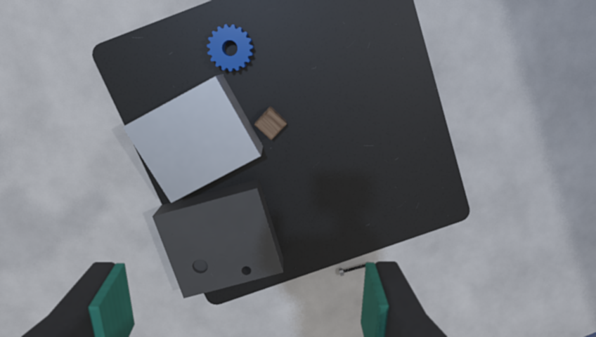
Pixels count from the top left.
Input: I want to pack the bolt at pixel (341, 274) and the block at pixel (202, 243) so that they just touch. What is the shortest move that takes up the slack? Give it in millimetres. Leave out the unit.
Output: 67
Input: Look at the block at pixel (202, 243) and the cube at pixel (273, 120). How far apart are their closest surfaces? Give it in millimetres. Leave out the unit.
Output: 50
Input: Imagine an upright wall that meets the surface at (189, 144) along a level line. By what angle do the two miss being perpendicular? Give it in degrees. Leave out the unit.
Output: 0
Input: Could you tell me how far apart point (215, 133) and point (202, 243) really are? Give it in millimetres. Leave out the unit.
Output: 123
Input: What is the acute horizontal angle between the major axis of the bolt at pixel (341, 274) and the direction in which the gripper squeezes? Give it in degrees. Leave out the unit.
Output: 17
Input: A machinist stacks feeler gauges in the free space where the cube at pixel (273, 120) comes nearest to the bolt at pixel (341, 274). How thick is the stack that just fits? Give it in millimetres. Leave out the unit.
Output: 176
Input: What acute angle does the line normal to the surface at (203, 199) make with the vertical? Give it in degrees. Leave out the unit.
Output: 89
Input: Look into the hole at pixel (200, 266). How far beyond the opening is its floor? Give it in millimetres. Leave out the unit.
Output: 6
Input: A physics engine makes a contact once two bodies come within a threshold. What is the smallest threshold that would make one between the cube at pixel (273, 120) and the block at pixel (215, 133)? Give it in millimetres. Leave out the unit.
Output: 6
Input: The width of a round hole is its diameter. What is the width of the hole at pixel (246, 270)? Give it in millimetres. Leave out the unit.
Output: 11
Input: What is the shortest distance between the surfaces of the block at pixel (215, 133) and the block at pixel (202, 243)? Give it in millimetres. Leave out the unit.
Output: 12
